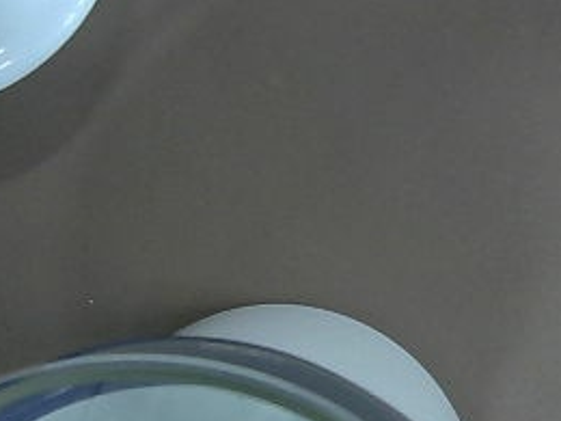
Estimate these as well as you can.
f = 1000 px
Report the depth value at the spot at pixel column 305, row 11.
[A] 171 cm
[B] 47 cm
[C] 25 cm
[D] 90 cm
C
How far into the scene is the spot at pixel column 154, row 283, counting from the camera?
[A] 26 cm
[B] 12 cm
A
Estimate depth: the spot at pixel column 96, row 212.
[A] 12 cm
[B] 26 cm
B
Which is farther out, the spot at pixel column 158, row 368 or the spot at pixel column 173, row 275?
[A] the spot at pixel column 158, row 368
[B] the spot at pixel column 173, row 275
B
